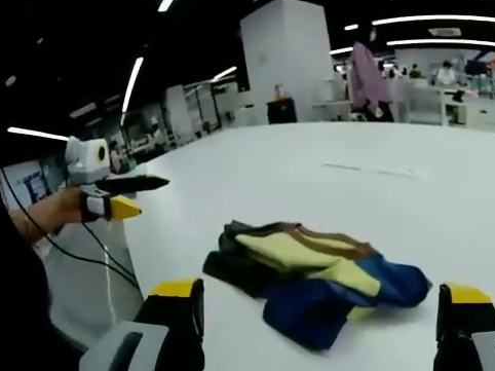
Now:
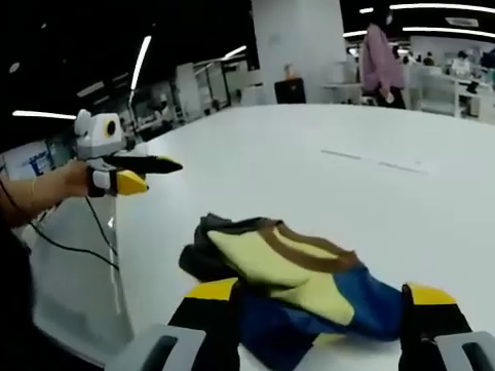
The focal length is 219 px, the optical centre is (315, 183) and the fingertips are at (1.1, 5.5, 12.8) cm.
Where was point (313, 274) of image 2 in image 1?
[341, 259]
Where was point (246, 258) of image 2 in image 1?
[281, 252]
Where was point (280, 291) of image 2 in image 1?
[316, 273]
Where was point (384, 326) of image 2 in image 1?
[406, 295]
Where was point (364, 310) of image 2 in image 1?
[387, 284]
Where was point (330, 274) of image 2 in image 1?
[352, 260]
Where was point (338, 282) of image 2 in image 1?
[360, 265]
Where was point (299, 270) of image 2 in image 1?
[328, 257]
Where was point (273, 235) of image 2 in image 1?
[298, 234]
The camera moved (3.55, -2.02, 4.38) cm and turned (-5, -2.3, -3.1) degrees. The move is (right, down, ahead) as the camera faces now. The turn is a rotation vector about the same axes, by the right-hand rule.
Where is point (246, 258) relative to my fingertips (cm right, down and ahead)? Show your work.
Same point in image 1: (281, 252)
Lens distortion: small
Without the rotation = (281, 252) rotated by (5, 2.3, 3.1) degrees = (288, 230)
Parallax in x = 288 - 246 = 42 px
Pixels from centre = 288 - 315 = -27 px
Depth = (focal length · move right - pixels from centre · move ahead) / parallax = (219 · 3.55 - (-27) · 4.38) / 42 = (777.45 - (-118.26)) / 42 = 895.71 / 42 = 21.3 cm
Right of the camera ≈ -7.2 cm
Down from the camera ≈ 7.9 cm
From the fingertips = (right, down, depth) - fingertips = (-7.2, 7.9, 21.3) - (1.1, 5.5, 12.8) = (-8.3, 2.4, 8.5) cm
Between the fingers? no
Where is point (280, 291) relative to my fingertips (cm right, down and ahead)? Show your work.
Same point in image 1: (316, 273)
Lens distortion: too large to triangulate
Depth ≈ 17.2 cm
Right of the camera ≈ -3.0 cm
Down from the camera ≈ 9.4 cm
From the fingertips = (right, down, depth) - fingertips = (-3.0, 9.4, 17.2) - (1.1, 5.5, 12.8) = (-4.1, 3.9, 4.4) cm
Between the fingers? no
